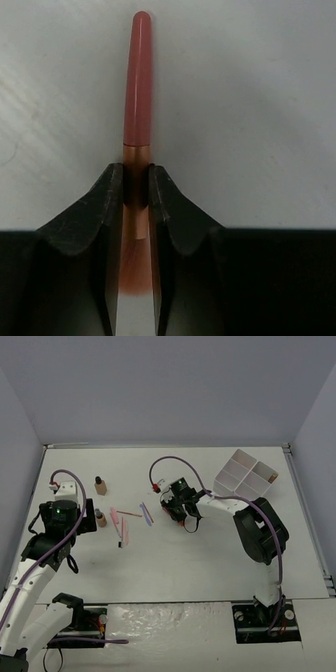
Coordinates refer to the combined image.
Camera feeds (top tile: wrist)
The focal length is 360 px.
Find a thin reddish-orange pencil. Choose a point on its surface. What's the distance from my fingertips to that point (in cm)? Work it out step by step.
Where the fingertips would meet: pixel (135, 171), depth ≈ 14.9 cm
Thin reddish-orange pencil: pixel (138, 77), depth ≈ 13.7 cm
Ahead = object depth - fingertip depth = 13.7 - 14.9 = -1.2 cm
Right of the fingertips ≈ 0.1 cm
Down from the fingertips ≈ -3.7 cm
Distance = sqrt(ahead^2 + right^2 + down^2) = sqrt((-1.2)^2 + 0.1^2 + (-3.7)^2) = 3.9 cm
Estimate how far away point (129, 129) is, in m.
0.14
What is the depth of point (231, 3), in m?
0.14
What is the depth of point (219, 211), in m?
0.16
